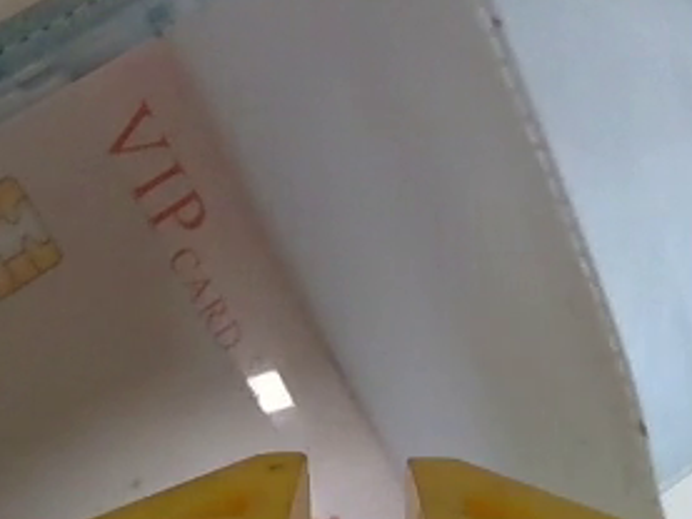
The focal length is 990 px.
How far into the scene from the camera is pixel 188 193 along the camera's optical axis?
11.1 centimetres

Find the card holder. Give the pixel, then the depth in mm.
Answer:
[648, 38], 125 mm

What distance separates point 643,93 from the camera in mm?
127

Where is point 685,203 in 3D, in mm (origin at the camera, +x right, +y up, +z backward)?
(46, 8, -132)

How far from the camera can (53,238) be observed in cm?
10.6

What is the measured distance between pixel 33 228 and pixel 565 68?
0.066 m

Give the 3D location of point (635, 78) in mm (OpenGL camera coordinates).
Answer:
(37, 23, -126)

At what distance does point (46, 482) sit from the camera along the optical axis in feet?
0.369

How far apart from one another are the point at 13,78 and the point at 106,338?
0.030 m

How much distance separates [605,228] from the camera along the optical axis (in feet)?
0.420

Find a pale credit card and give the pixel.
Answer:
[51,313]

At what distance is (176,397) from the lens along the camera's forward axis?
116 millimetres

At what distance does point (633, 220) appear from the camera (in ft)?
0.426

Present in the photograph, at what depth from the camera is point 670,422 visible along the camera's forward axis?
5.49 inches

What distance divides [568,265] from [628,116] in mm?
48
